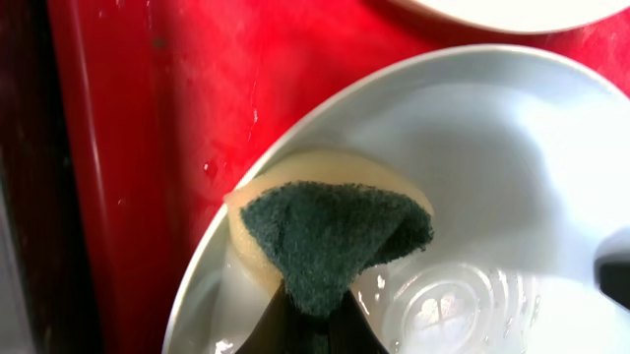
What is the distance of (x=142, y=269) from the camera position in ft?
0.274

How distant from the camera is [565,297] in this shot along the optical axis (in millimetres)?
131

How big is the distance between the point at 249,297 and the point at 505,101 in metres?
0.099

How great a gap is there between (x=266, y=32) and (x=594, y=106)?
0.108 m

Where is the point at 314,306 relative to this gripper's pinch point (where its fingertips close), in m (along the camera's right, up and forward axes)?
(0.001, 0.005, -0.024)

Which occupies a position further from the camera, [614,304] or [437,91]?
[614,304]

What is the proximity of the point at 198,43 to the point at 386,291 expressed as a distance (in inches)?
3.81

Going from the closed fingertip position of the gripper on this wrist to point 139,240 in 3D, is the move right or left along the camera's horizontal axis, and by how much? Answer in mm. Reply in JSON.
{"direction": "left", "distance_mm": 45}

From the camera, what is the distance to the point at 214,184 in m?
0.090

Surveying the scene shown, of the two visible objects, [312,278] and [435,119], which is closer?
[312,278]

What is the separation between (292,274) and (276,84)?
0.052 m

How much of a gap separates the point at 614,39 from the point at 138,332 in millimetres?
190

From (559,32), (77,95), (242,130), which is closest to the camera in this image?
(77,95)

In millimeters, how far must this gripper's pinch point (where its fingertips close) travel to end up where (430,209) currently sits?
47

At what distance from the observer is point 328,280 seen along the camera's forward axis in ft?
0.239

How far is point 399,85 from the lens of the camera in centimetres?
8.9

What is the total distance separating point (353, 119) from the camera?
91mm

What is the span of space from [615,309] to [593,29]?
114 mm

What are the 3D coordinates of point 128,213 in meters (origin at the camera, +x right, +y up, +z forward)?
(-0.047, -0.009, 0.079)

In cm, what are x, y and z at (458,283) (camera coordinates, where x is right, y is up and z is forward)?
(5.2, -3.9, 11.7)

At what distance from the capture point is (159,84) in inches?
3.23

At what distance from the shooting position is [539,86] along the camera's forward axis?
0.099m

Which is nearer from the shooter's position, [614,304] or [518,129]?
[518,129]

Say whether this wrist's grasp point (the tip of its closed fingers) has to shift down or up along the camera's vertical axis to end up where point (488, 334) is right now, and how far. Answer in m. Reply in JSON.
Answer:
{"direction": "down", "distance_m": 0.028}

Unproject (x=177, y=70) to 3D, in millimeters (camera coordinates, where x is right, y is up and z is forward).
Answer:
(-36, 28, 83)

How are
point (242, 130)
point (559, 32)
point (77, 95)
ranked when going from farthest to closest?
point (559, 32) → point (242, 130) → point (77, 95)

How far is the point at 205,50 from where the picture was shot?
84 millimetres
